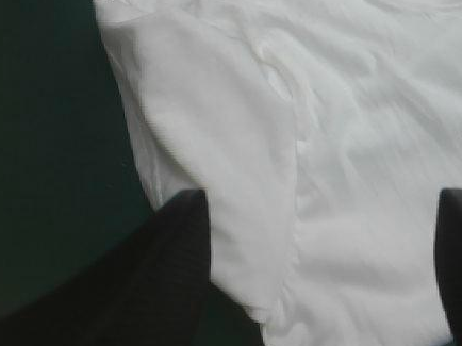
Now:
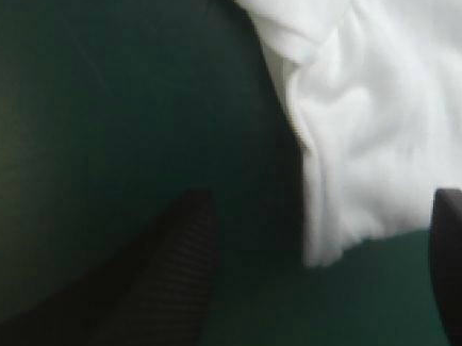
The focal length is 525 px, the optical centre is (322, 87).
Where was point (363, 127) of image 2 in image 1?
[306, 342]
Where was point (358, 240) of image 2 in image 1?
out of view
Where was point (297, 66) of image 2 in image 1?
[264, 324]
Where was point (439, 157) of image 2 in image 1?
out of view
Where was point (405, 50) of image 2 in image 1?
[317, 295]
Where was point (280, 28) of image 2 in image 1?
[252, 308]
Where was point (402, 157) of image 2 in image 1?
out of view
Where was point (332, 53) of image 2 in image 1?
[279, 311]
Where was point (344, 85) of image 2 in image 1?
[289, 325]
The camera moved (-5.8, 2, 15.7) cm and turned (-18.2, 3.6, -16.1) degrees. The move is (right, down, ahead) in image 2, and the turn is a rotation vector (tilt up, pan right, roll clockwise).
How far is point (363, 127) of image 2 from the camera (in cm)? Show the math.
Match in image 1: (306, 342)
Lens distortion: small
Corrected for the turn = (306, 342) rotated by (18.2, -3.6, 16.1) degrees = (234, 144)
Shift in x = 234 - 363 = -129 px
Pixels from centre = 234 - 322 = -88 px
Depth = (focal length × move right - pixels from centre × move ahead) / shift = (525 × (-5.8) - (-88) × 15.7) / (-129) = (-3045 - (-1381.6)) / (-129) = -1663.4 / (-129) = 12.9 cm
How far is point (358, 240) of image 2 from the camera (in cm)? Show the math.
Match in image 1: out of view, so can't triangulate
Depth by eye ≈ 13.6 cm
